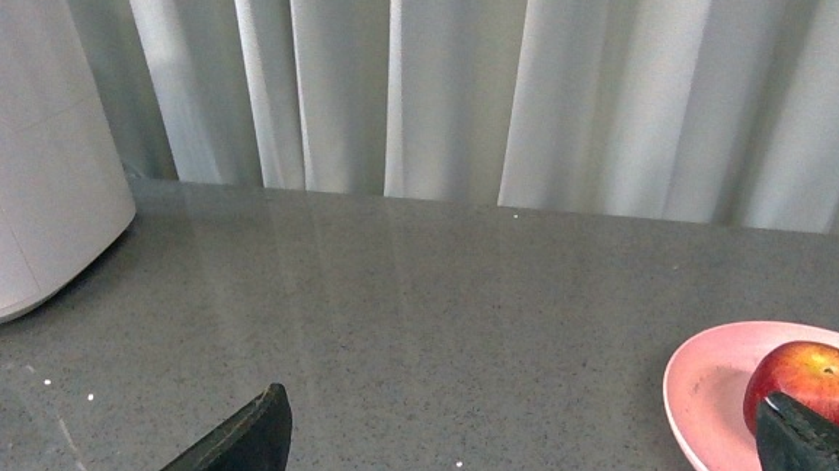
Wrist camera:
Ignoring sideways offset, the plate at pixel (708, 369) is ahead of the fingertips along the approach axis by 11.6 in.
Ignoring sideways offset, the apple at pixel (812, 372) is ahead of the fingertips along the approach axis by 8.5 in.
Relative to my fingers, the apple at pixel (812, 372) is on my right.
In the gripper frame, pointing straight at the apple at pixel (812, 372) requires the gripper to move down.
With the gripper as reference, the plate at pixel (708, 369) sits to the right.
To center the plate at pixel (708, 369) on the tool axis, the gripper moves 7.5 in right and 8.8 in down.
